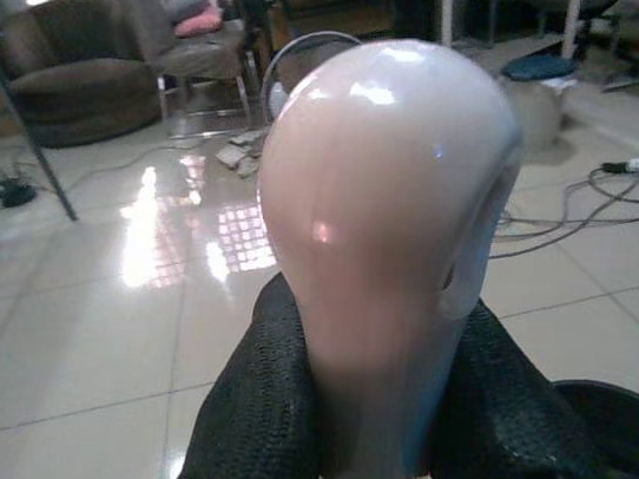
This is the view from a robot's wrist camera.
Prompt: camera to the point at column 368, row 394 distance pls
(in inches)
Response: 2.4in.

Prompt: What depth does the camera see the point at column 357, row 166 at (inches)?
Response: 2.5in.

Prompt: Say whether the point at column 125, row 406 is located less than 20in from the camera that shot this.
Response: No.

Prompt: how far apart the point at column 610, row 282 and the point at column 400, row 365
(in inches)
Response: 46.9in.

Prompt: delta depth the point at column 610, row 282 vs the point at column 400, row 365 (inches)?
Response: 39.3in.

